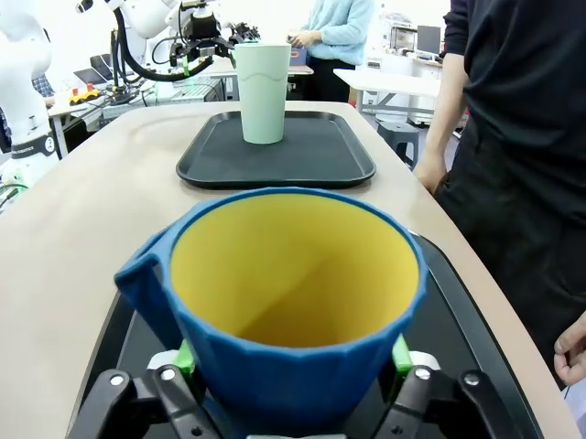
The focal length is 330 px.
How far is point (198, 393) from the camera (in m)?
0.095
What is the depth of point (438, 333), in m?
0.214
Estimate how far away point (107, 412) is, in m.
0.068
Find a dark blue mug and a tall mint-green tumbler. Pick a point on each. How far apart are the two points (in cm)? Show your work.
Dark blue mug: at (293, 274), depth ≈ 13.8 cm
Tall mint-green tumbler: at (261, 91), depth ≈ 47.2 cm
Gap in the image plane ≈ 23.1 cm
Depth gap = 47.2 − 13.8 = 33.4 cm
Total distance = √(gap in the image plane² + depth gap²) = √(23.1² + 33.4²) = 40.6 cm
